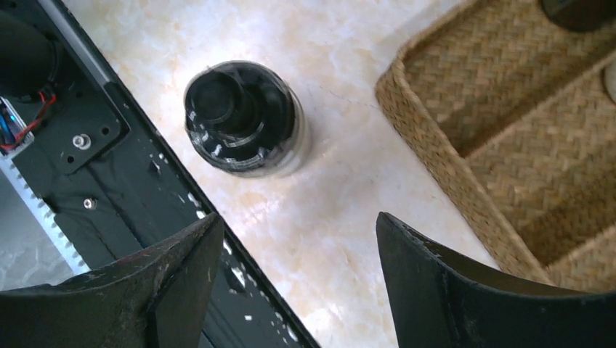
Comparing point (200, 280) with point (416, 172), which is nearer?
point (200, 280)

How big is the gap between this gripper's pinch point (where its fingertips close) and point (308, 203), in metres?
0.12

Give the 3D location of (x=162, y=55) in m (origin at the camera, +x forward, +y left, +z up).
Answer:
(0.275, 0.129, 0.107)

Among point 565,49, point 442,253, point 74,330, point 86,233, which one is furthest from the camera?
point 86,233

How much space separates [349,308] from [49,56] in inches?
13.03

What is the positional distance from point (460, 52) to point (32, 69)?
0.35 m

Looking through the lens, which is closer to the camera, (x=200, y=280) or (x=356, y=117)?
(x=200, y=280)

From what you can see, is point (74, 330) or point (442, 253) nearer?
point (74, 330)

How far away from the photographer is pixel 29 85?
256 millimetres

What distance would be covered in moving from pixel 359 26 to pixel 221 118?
185 millimetres

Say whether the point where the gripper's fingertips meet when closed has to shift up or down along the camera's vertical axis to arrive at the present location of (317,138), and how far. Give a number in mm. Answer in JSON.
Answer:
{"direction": "up", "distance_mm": 52}

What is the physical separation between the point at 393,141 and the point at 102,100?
25.2 cm

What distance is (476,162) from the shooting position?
0.827ft

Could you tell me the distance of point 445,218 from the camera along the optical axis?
10.05 inches

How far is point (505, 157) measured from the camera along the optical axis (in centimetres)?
25.0

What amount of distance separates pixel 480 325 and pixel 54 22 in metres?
0.38

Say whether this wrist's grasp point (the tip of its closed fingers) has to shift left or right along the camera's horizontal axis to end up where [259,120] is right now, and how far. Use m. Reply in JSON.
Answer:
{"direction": "left", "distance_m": 0.020}

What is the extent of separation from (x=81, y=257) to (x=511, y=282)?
1.059 ft

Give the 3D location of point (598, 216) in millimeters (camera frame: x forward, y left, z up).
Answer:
(206, -193, -27)

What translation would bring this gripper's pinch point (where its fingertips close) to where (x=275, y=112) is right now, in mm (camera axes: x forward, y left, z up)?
(6, 12, 52)

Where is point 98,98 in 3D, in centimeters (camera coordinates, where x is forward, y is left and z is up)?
(27.0, 18.2, 6.8)

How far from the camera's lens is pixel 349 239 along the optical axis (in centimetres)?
26.2

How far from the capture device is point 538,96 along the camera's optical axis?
0.24 metres

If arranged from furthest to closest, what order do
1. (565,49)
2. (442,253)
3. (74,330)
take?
(565,49) > (442,253) > (74,330)

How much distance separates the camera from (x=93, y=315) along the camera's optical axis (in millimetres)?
57

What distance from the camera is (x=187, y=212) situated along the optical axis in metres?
0.27

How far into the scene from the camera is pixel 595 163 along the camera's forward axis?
0.24 meters
